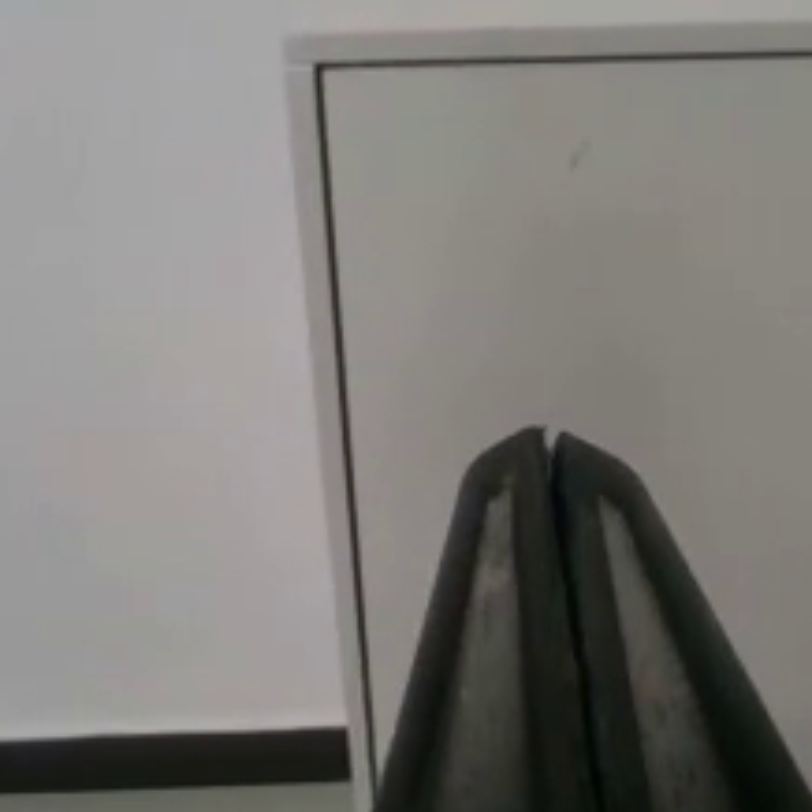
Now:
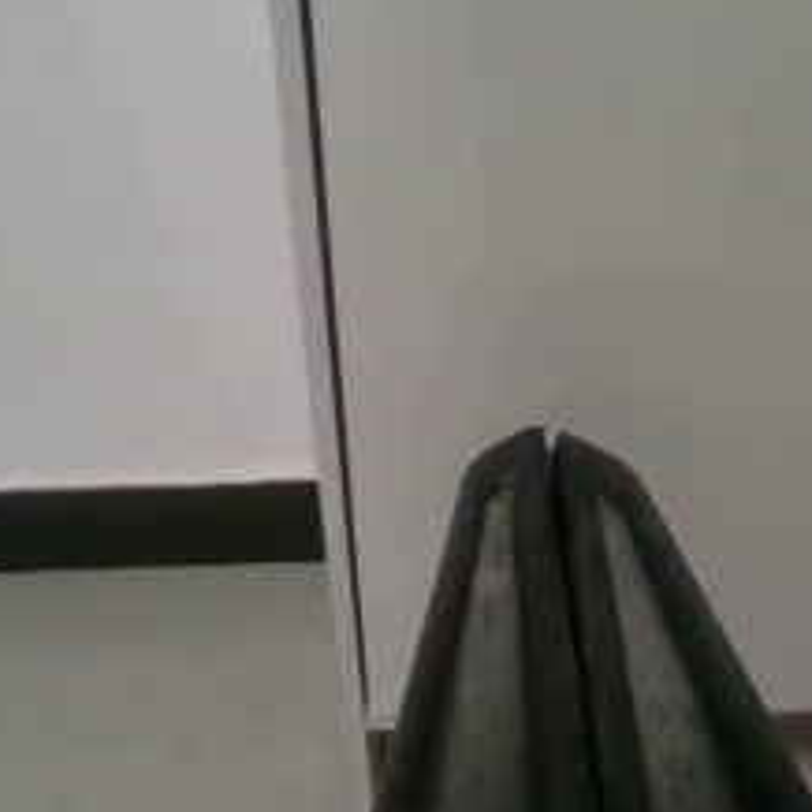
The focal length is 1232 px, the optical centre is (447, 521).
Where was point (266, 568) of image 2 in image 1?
[306, 788]
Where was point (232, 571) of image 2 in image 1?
[275, 792]
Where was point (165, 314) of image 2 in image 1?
[227, 615]
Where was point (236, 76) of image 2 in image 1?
[291, 464]
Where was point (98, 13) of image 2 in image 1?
[185, 427]
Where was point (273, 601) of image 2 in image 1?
out of view
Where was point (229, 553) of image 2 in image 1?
[272, 777]
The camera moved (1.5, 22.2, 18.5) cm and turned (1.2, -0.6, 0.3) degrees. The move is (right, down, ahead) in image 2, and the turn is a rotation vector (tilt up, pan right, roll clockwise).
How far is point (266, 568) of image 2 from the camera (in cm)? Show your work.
Match in image 1: (306, 788)
Lens distortion: small
With the camera's turn undone = (306, 788) rotated by (-1.2, 0.6, -0.3) degrees = (320, 816)
Parallax in y = 816 - 568 = 248 px
Pixels from centre = 816 - 521 = 295 px
Depth = (focal length * move down - pixels from centre * move ahead) / parallax = (1232 * 22.2 - 295 * 18.5) / 248 = (27350.4 - 5457.5) / 248 = 21892.9 / 248 = 88.3 cm
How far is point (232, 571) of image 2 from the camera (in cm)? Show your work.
Match in image 1: (275, 792)
Lens distortion: small
With the camera's turn undone = (275, 792) rotated by (-1.2, 0.6, -0.3) degrees = (289, 820)
Parallax in y = 820 - 571 = 249 px
Pixels from centre = 820 - 521 = 299 px
Depth = (focal length * move down - pixels from centre * move ahead) / parallax = (1232 * 22.2 - 299 * 18.5) / 249 = (27350.4 - 5531.5) / 249 = 21818.9 / 249 = 87.6 cm
